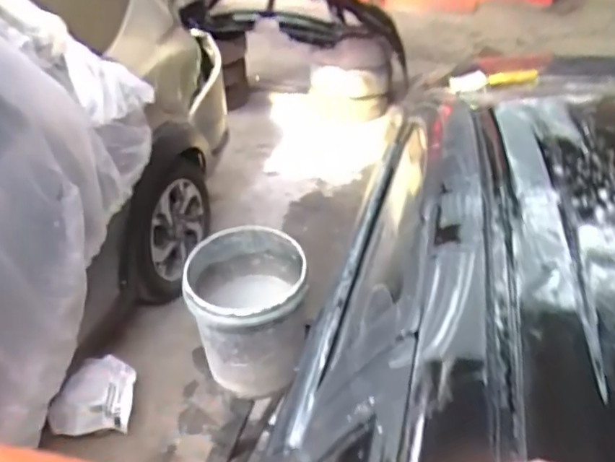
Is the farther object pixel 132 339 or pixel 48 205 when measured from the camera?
pixel 132 339

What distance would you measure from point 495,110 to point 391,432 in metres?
0.659

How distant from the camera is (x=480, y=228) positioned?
63.3 cm

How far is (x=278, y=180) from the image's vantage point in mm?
2910

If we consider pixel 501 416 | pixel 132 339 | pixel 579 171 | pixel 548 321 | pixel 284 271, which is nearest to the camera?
pixel 501 416

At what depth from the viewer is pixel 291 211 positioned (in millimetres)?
2836

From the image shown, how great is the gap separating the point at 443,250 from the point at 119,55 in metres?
1.804

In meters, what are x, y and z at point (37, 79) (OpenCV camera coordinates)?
(-0.683, -0.384, 1.409)

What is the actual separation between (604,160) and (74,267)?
48.41 inches

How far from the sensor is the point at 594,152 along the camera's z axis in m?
0.738

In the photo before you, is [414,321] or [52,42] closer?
[414,321]

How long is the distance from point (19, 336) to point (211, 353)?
0.511 metres

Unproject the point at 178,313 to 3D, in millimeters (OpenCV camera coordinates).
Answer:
(-530, 340, 2295)

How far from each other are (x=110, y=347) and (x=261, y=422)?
876mm

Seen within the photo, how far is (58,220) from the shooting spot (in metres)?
1.382

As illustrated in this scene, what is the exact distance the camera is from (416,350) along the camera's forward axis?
0.519 m

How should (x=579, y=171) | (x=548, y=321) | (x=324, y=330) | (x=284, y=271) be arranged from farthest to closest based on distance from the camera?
(x=284, y=271) > (x=324, y=330) > (x=579, y=171) > (x=548, y=321)

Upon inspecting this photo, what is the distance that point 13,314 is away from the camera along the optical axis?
1.427m

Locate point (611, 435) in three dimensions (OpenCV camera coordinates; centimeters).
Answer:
(22.0, 14.8, 40.5)

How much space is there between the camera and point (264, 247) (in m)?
1.473

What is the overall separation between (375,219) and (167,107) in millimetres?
1265

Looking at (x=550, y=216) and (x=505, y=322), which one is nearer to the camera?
(x=505, y=322)

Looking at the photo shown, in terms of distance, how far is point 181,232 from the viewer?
2351 mm
